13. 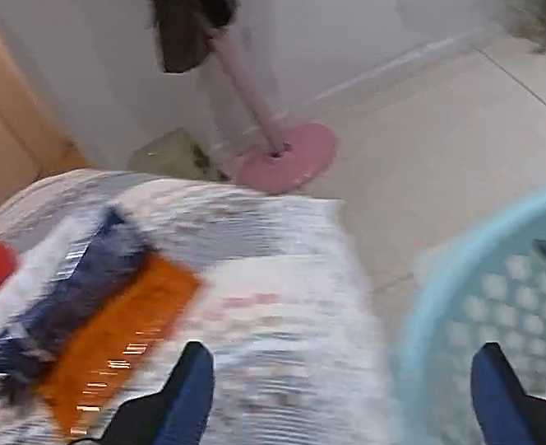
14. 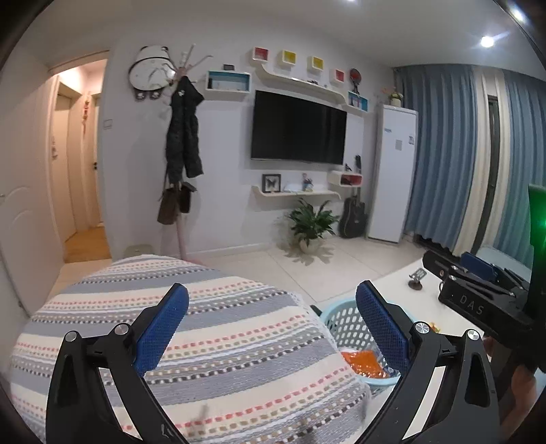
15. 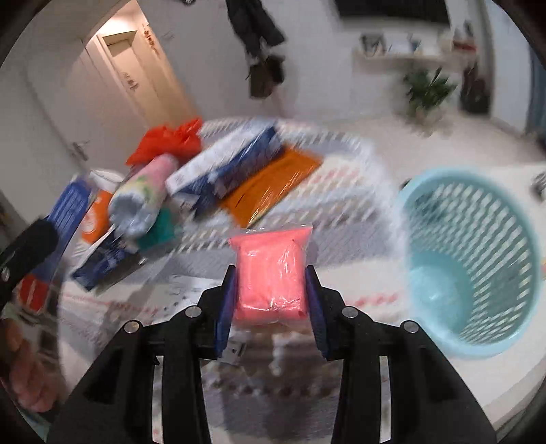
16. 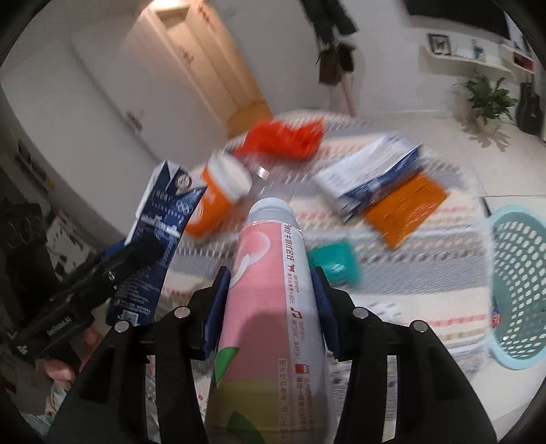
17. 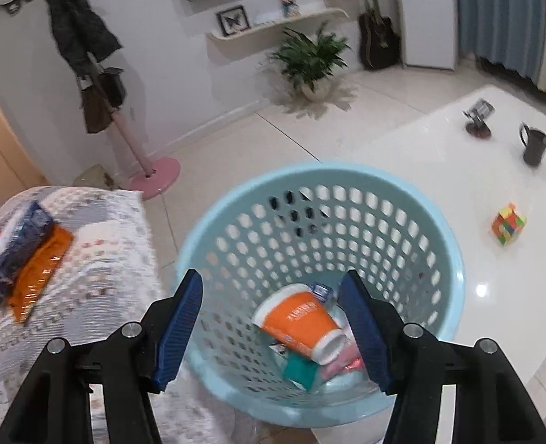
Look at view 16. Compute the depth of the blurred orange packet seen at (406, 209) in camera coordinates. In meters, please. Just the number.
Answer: 0.20
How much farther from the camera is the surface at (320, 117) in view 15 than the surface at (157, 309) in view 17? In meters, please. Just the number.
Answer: 1.53
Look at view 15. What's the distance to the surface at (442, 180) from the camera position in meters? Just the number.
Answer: 0.24
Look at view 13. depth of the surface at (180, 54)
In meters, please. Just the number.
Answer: 1.38
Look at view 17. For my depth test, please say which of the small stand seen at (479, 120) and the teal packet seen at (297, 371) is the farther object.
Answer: small stand
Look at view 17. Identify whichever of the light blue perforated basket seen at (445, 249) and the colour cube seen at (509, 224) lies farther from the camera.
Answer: colour cube
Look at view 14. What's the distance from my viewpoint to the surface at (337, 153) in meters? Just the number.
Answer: 2.12
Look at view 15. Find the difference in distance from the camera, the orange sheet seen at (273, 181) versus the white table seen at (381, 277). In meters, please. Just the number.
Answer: 0.08
